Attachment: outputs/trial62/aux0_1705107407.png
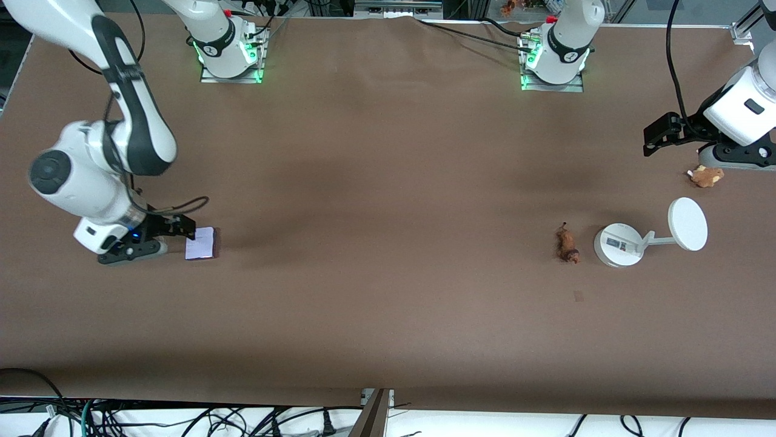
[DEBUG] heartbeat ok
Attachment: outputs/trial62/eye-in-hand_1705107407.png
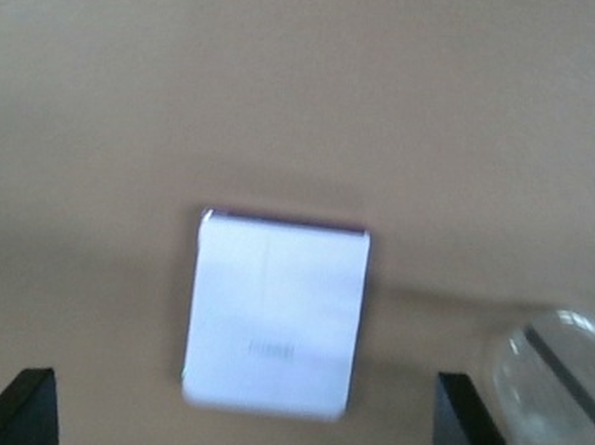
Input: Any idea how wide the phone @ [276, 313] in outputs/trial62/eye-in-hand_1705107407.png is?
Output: About 7.5 cm.
